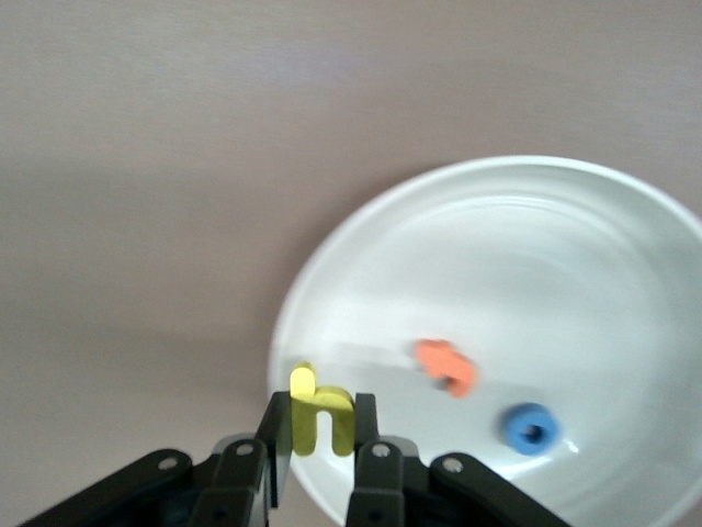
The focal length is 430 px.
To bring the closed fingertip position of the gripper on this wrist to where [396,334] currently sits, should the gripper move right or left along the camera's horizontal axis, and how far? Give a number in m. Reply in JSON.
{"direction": "right", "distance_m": 0.031}

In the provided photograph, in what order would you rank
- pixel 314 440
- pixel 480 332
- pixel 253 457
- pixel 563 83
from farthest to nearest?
pixel 480 332, pixel 563 83, pixel 314 440, pixel 253 457

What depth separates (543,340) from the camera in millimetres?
194

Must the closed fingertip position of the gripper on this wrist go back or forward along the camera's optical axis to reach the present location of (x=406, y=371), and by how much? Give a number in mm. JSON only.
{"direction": "forward", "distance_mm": 37}

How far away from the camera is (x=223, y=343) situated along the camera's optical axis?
20.7 centimetres

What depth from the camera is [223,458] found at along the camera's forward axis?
4.51 inches

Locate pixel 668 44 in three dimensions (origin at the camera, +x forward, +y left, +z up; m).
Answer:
(0.165, -0.124, 0.087)

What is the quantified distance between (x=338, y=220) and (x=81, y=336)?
142mm

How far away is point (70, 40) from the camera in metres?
0.175

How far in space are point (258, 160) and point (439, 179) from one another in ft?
0.258

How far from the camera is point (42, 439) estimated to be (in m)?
0.227

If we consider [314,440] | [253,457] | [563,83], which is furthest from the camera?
[563,83]

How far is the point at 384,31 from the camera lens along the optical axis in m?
0.169

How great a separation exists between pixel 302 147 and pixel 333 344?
0.088 metres

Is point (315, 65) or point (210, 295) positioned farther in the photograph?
point (210, 295)

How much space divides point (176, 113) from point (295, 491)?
19.7cm

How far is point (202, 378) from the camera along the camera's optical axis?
0.696ft

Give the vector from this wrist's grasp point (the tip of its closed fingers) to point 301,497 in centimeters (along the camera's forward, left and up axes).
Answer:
(6.4, 1.8, -6.6)

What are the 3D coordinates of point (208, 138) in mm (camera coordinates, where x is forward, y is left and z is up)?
(183, 63, 55)

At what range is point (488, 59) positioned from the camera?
0.557 ft

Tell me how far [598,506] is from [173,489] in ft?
0.655

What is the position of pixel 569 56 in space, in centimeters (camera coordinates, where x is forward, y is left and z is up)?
(16.8, -8.6, 8.3)

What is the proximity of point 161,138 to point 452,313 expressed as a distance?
150mm

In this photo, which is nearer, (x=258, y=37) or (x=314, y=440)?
(x=314, y=440)

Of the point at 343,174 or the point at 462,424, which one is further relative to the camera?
the point at 462,424

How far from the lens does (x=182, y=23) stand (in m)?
0.172

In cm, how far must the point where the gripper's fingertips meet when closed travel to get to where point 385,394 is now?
4.8
